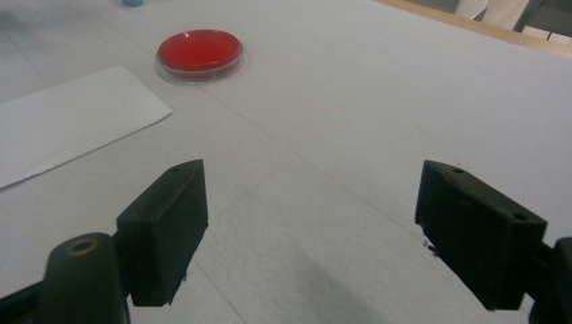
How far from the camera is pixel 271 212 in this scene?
16.7cm

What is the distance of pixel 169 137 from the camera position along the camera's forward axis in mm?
209

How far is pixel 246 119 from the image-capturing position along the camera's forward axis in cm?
22.4

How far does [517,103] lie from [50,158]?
1.173ft

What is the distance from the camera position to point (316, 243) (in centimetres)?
15.4

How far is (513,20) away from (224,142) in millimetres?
2569

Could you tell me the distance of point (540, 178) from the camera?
18.7 centimetres

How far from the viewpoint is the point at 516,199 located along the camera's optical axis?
176mm

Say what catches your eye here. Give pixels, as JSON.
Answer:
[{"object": "clear dish", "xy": [200, 54]}]

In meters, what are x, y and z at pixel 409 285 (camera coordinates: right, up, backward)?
(0.059, -0.059, -0.140)

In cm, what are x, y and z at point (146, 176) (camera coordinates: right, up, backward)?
(-8.8, -0.9, -18.4)

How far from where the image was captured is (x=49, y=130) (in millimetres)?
212

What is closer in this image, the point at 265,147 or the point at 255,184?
the point at 255,184

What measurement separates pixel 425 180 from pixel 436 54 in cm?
26.4

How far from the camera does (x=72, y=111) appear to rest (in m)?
0.228

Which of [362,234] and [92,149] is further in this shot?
[92,149]

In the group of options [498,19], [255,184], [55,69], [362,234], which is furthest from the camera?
[498,19]

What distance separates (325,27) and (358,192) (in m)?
0.241
